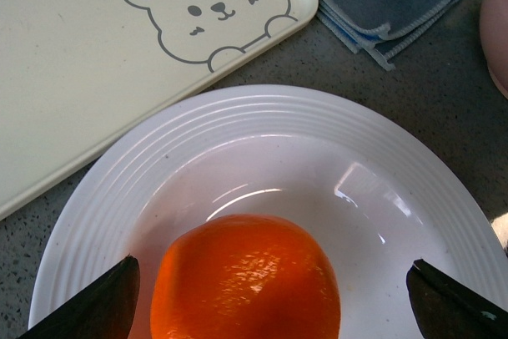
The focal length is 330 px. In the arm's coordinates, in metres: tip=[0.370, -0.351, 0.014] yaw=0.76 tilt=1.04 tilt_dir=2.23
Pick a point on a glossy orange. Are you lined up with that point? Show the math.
Glossy orange: at (245, 306)
Going straight down, the gripper lands at: (263, 275)
Error right in the picture ≈ -0.005 m
Error up in the picture ≈ -0.010 m
Picture right, in the arm's axes = (cos(yaw), sin(yaw)) = (cos(0.76), sin(0.76)) = (0.725, 0.689)
Picture up, in the arm's axes = (-sin(yaw), cos(yaw)) = (-0.689, 0.725)
Move = error right × picture right + error up × picture up = -0.005 × (0.725, 0.689) + (-0.010) × (-0.689, 0.725) = (0.003, -0.011) m
Target = tip + move = (0.370, -0.351) + (0.003, -0.011) = (0.373, -0.362) m
Distance to move = √(0.003² + (-0.011)²) = 0.011 m
Lined up (within 0.02 m)? 0.011 < 0.02, so yes
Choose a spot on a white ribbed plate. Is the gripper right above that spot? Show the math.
White ribbed plate: at (249, 118)
Going straight down, the gripper lands at: (263, 275)
Error right in the picture ≈ 0.001 m
Error up in the picture ≈ 0.088 m
Picture right, in the arm's axes = (cos(yaw), sin(yaw)) = (cos(0.76), sin(0.76)) = (0.725, 0.689)
Picture up, in the arm's axes = (-sin(yaw), cos(yaw)) = (-0.689, 0.725)
Move = error right × picture right + error up × picture up = 0.001 × (0.725, 0.689) + 0.088 × (-0.689, 0.725) = (-0.060, 0.064) m
Target = tip + move = (0.370, -0.351) + (-0.060, 0.064) = (0.310, -0.287) m
Distance to move = √((-0.060)² + 0.064²) = 0.088 m
Lined up (within 0.02 m)? 0.088 ≥ 0.02, so no
